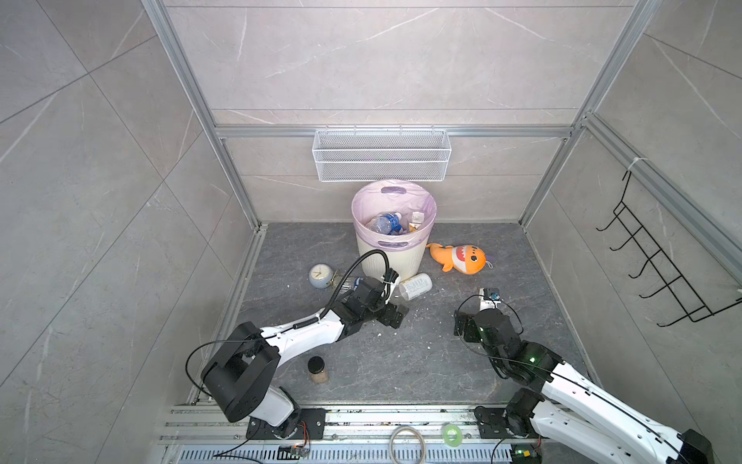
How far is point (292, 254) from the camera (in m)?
1.122
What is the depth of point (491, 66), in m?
0.796
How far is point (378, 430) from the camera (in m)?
0.745
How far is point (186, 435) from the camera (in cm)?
74.4
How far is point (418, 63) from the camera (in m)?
0.785
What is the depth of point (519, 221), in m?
1.258
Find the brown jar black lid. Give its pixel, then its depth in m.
(318, 374), 0.751 m
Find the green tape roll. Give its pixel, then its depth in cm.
(456, 442), 72.6 cm
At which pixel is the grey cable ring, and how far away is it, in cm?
(390, 445), 71.1 cm
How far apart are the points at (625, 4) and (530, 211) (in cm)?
67.4
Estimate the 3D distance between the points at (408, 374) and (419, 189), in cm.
57.4
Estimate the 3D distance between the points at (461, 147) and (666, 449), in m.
0.875
